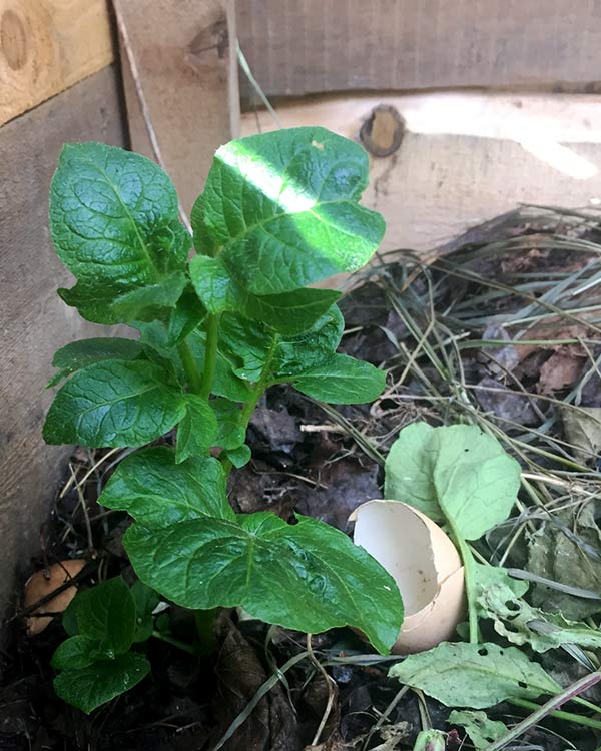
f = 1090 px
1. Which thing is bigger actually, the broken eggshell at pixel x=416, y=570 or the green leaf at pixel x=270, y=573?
the green leaf
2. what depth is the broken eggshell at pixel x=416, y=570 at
15.2in
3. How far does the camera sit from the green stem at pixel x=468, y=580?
15.1in
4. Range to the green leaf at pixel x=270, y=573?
11.9in
